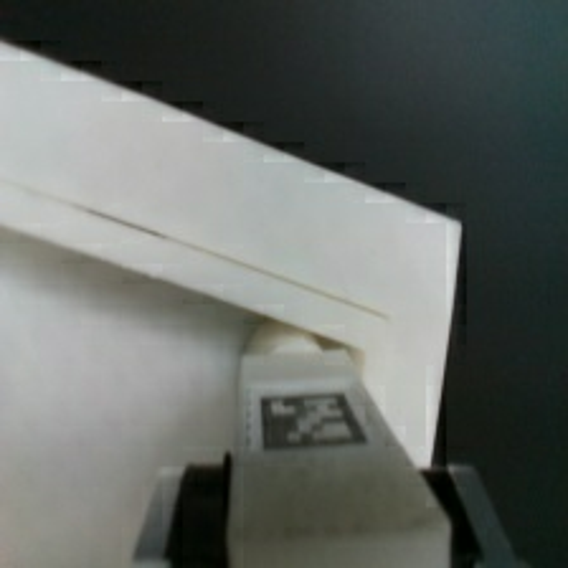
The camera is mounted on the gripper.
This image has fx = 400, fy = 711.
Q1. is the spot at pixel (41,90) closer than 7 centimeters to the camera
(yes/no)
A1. No

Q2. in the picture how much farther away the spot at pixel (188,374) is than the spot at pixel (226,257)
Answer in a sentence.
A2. The spot at pixel (188,374) sits 2.8 centimeters further back.

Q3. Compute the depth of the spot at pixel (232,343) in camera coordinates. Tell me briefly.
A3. 14.3 centimeters from the camera.

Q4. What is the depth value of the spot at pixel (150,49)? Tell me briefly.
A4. 13.4 centimeters or so.

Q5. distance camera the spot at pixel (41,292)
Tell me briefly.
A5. Depth: 13.3 centimeters.

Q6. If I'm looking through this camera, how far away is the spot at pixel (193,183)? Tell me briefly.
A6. Estimated at 11.1 centimeters.

